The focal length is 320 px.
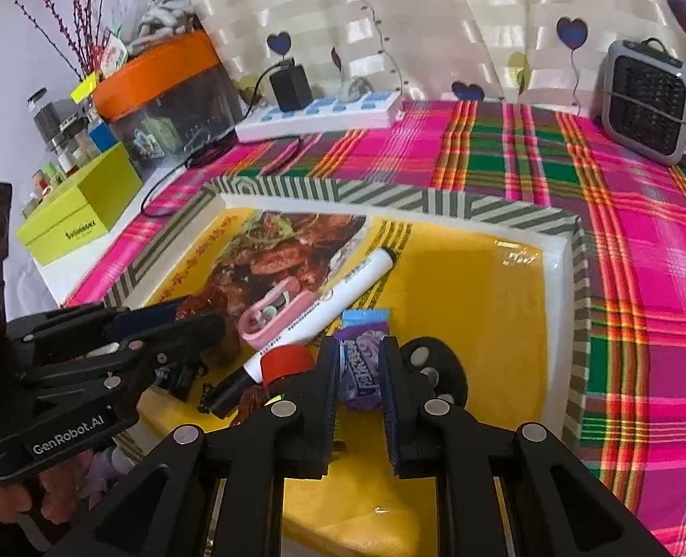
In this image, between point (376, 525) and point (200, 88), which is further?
point (200, 88)

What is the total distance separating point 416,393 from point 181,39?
22.11 inches

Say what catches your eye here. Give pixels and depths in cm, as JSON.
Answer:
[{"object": "red-lidded jar", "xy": [288, 362], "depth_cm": 14.1}, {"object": "purple packet", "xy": [360, 370], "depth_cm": 14.2}, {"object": "black key fob", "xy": [435, 367], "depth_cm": 13.0}]

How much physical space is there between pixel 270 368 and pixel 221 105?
0.55 m

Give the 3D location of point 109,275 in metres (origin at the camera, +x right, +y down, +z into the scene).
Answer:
(-0.285, -0.001, 0.312)

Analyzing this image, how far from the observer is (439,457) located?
6.6cm

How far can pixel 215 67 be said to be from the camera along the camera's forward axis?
0.44 meters

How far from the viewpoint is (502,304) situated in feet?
0.55

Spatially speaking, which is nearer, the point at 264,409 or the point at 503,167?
the point at 264,409

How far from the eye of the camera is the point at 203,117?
48.7 cm

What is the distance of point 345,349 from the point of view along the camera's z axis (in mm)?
152

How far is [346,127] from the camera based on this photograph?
0.38 metres

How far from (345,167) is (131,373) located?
0.28 m

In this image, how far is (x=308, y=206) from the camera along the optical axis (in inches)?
10.39

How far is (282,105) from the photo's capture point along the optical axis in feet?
1.36

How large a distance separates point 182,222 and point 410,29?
0.36 m

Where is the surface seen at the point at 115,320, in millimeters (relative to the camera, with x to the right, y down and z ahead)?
(-119, 23, 135)

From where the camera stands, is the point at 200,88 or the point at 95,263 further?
the point at 200,88
